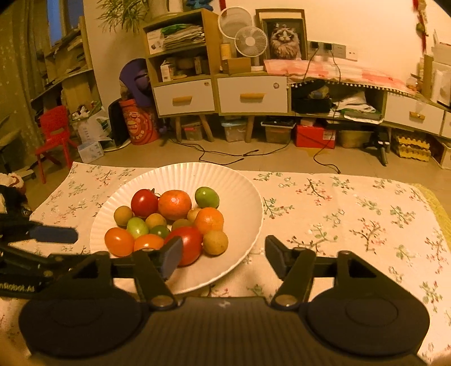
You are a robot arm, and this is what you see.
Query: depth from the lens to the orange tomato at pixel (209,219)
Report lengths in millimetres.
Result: About 213 mm.
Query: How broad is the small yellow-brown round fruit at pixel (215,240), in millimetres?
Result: Just about 23 mm.
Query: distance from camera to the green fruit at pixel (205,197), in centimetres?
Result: I'd say 24.9 cm.
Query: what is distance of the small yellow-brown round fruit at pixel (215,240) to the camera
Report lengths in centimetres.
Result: Around 19.2 cm.
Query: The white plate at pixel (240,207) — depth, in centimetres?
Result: Somewhere near 24.7 cm.
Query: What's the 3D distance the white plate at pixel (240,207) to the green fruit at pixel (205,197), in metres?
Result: roughly 0.043 m
